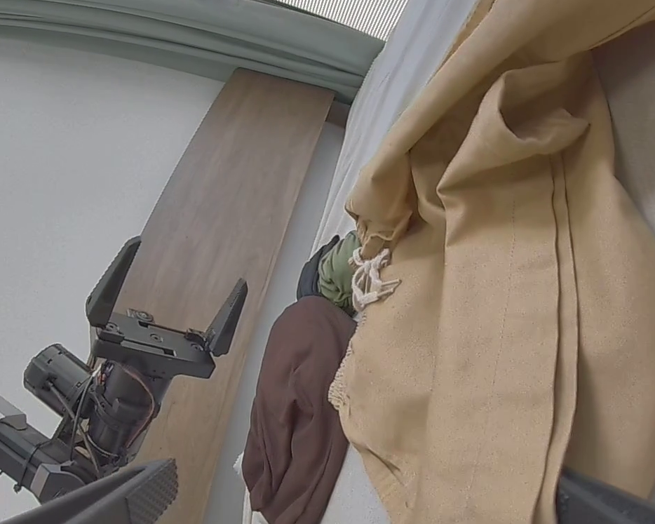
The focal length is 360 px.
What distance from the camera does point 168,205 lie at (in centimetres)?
102.3

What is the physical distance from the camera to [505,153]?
4.84 inches

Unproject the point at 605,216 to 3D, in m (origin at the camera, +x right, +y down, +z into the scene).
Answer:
(0.093, -0.016, 0.103)

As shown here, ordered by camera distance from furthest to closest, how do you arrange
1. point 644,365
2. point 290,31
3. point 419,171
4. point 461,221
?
point 290,31
point 419,171
point 461,221
point 644,365

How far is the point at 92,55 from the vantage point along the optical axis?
1.252 meters

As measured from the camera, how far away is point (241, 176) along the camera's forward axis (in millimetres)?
1104

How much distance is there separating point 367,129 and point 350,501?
69.4cm

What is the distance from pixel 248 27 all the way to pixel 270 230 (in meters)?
0.702

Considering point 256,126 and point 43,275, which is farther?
point 256,126

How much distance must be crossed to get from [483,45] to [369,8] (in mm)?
1220

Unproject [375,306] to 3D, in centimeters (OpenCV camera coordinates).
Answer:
(3.8, 3.5, 28.2)

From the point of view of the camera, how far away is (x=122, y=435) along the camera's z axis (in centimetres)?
27.9

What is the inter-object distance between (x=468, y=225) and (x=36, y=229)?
4.080ft

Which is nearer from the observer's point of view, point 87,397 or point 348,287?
point 87,397

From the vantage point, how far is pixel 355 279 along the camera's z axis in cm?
34.7

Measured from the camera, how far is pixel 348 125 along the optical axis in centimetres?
115.1

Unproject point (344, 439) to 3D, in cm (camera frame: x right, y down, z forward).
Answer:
(1.6, 17.3, 33.1)

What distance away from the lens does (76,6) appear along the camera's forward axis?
1041mm

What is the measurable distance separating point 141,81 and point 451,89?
149.1 centimetres

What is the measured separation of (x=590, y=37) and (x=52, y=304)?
1.180 meters

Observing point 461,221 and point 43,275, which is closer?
point 461,221

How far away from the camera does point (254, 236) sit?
1034 millimetres

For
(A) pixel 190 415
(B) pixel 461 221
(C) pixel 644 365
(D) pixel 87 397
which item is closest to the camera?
(C) pixel 644 365
